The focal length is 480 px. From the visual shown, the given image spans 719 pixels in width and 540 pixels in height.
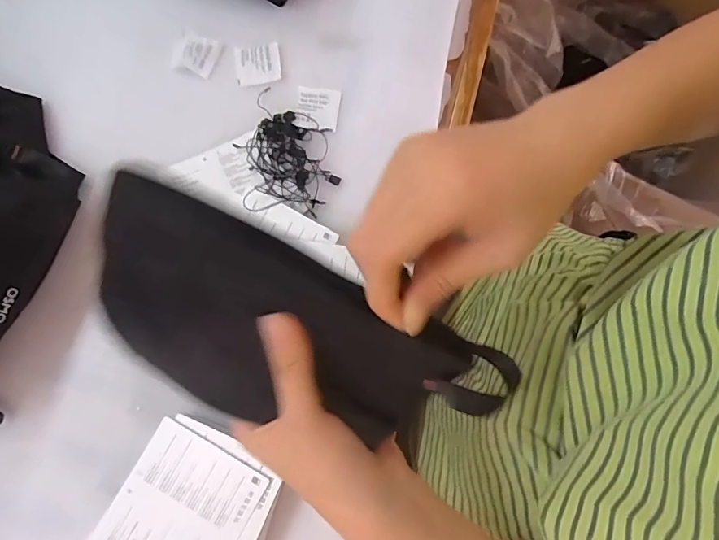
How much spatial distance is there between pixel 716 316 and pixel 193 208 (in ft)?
0.821

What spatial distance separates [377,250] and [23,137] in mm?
379

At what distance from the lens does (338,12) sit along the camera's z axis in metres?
0.455

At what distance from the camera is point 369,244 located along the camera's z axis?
0.200 meters

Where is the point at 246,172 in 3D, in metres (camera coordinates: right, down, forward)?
(-0.099, -0.085, 0.418)

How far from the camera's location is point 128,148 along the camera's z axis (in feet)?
1.414

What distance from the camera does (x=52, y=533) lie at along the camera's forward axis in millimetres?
353

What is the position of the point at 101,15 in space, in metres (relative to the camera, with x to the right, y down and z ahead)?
(-0.247, -0.244, 0.454)

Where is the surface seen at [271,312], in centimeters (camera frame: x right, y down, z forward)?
(-4.2, 2.0, 22.5)

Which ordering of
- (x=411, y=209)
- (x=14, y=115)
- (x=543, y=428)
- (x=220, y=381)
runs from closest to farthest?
1. (x=411, y=209)
2. (x=220, y=381)
3. (x=543, y=428)
4. (x=14, y=115)

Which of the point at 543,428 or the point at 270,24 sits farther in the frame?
the point at 270,24

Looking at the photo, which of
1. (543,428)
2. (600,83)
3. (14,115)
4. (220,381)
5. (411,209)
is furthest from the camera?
(14,115)

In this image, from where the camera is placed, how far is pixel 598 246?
40.1cm

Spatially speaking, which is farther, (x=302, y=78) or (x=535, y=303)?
(x=302, y=78)

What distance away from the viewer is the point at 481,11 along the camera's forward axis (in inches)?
18.70

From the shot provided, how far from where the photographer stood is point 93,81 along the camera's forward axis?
44.4 cm

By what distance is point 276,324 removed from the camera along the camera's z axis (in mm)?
227

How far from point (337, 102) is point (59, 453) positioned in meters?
0.371

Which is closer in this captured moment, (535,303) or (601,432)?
(601,432)

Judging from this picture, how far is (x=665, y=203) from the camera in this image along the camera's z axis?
0.600 m

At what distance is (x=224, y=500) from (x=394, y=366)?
196mm

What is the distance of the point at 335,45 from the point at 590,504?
417 mm

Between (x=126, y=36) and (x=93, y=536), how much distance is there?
0.426 m
